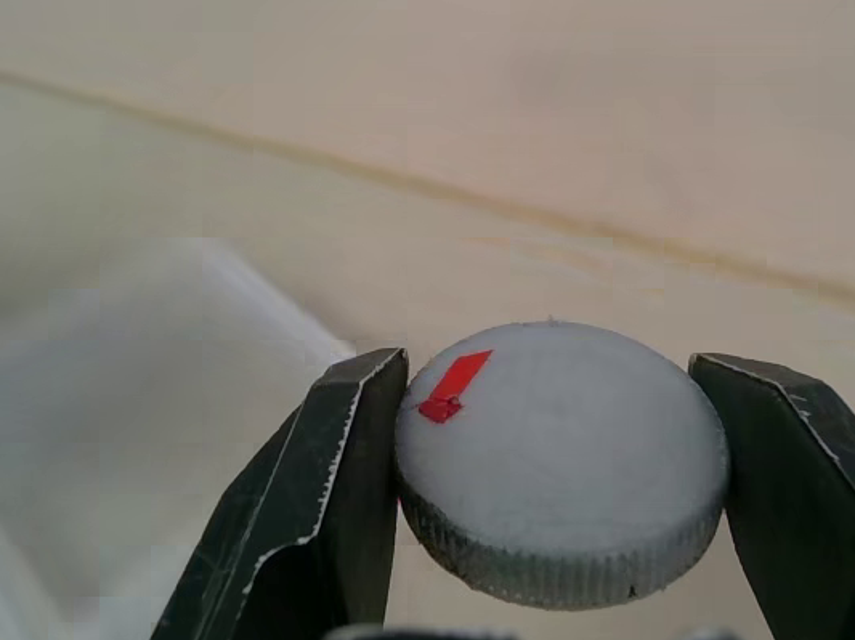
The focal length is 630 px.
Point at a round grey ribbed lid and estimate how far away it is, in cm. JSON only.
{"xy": [562, 461], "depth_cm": 7.8}
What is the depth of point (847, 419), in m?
0.070
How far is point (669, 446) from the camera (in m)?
0.082
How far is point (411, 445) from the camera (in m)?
0.085
